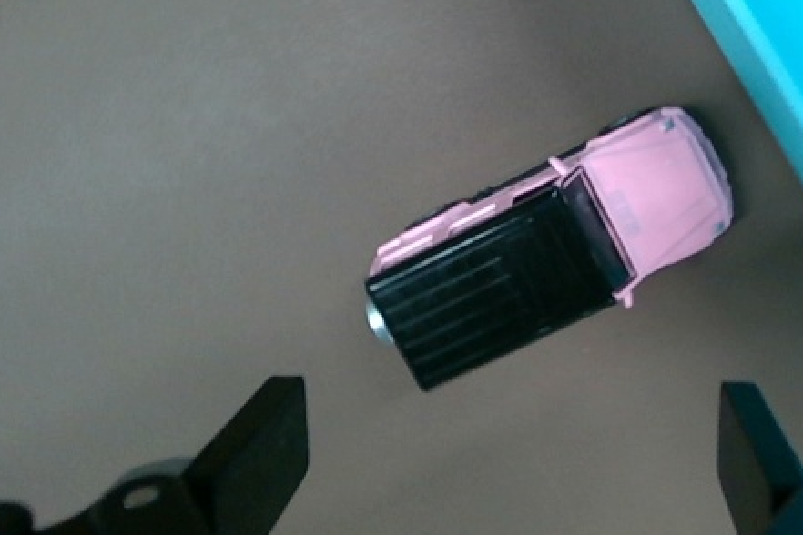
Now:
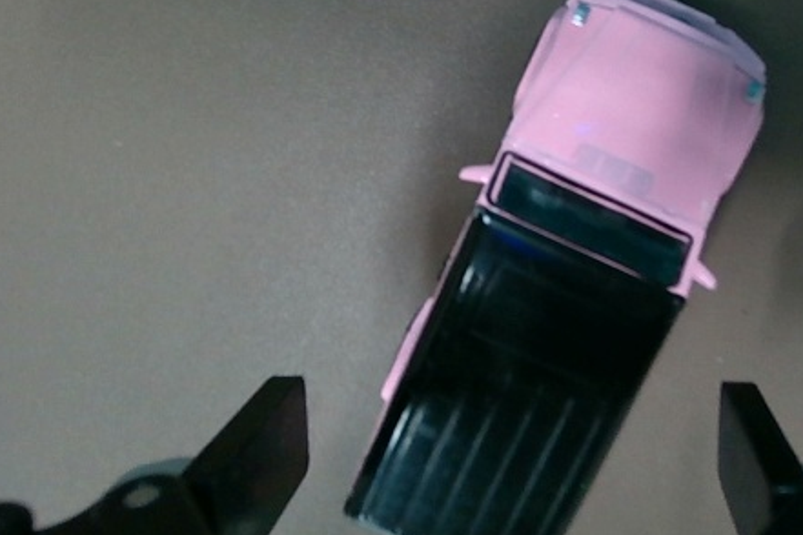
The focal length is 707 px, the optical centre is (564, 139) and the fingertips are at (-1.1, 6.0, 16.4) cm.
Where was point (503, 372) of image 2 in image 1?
[506, 272]
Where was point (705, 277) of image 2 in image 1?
[628, 300]
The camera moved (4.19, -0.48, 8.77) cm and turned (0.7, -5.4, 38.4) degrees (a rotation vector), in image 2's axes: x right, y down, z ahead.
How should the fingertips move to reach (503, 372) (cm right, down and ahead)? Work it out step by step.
Match in image 1: (506, 272)
Lens distortion: small
Without the rotation = (506, 272) rotated by (-0.7, 5.4, -38.4) degrees = (666, 266)
Parallax in x = 666 - 503 = 163 px
Pixels from centre = 666 - 564 = 102 px
Depth = (focal length * move right - pixels from centre * move ahead) / parallax = (707 * 4.19 - 102 * 8.77) / 163 = (2962.33 - 894.54) / 163 = 2067.79 / 163 = 12.7 cm
Right of the camera = (x - centre x) * depth / focal length = (503 - 564) * 12.7 / 707 = -1.1 cm
Down from the camera = (y - centre y) * depth / focal length = (372 - 139) * 12.7 / 707 = 4.2 cm
Offset = (right, down, depth) - fingertips = (-1.1, 4.2, 12.7) - (-1.1, 6.0, 16.4) = (0.0, -1.8, -3.7) cm
Between the fingers? no
